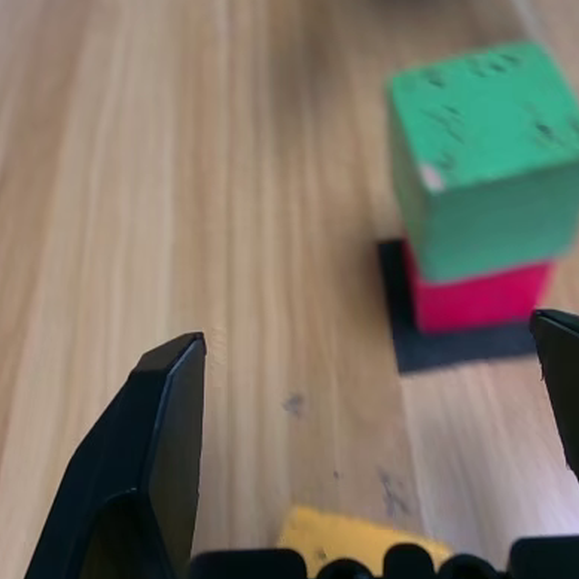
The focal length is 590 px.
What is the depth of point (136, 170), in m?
0.26
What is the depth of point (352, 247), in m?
0.22
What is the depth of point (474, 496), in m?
0.17
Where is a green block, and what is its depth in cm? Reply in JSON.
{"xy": [497, 152], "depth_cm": 13.2}
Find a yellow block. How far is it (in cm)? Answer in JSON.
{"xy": [322, 538], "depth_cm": 13.5}
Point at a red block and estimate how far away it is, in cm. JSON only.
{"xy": [503, 296], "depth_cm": 18.2}
